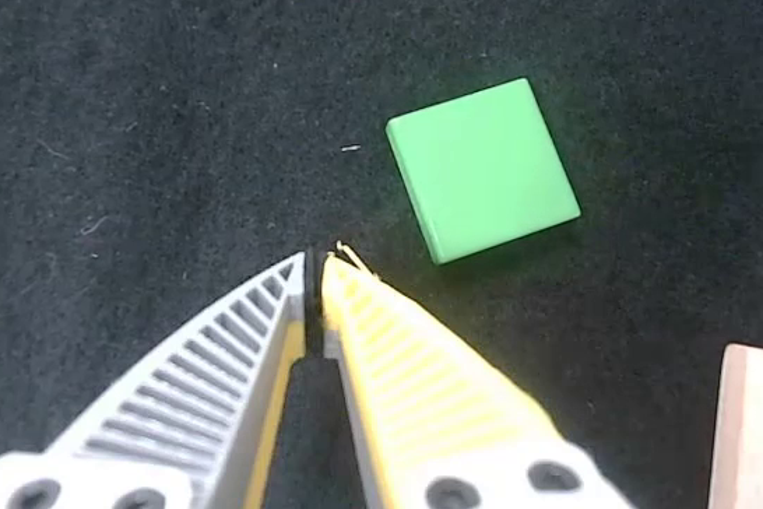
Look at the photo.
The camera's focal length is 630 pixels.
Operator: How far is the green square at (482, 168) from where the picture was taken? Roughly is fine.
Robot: 6in or so.
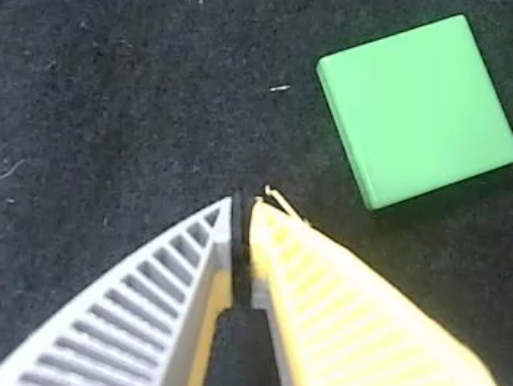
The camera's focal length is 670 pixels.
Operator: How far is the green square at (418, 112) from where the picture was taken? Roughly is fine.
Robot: 6in or so.
